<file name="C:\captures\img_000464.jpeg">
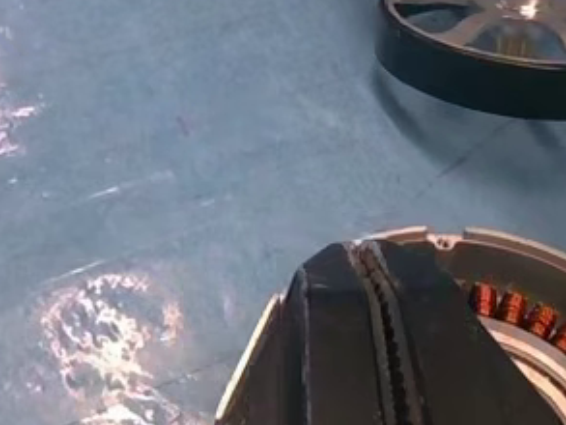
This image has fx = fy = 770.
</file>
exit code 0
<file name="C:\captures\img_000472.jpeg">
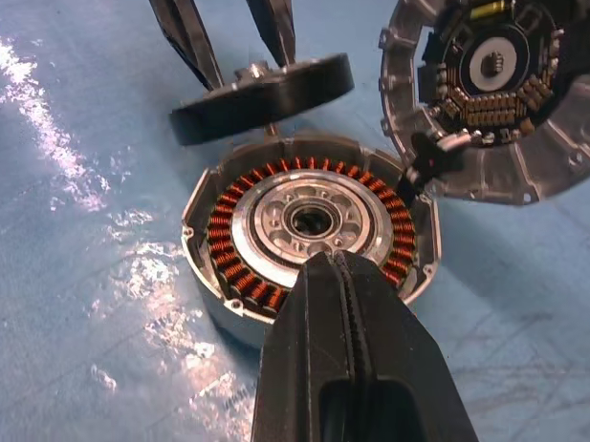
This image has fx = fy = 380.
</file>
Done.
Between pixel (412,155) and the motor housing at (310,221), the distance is 47 mm.
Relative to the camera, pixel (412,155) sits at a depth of 147 mm.
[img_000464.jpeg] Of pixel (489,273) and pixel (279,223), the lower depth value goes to pixel (489,273).
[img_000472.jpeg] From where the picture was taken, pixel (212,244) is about 134 mm away.
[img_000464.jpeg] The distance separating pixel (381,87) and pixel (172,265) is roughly 87 mm.
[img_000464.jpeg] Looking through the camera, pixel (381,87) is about 231 mm away.
